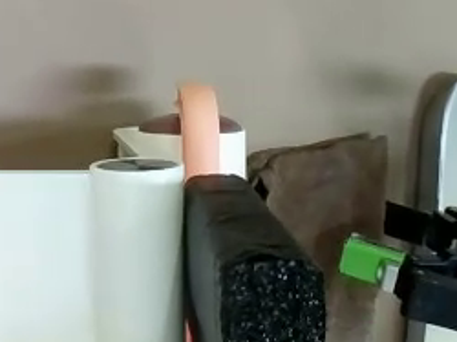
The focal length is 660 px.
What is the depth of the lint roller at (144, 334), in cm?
19.2
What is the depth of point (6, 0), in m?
0.22
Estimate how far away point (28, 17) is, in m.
0.23
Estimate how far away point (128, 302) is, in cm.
17.7
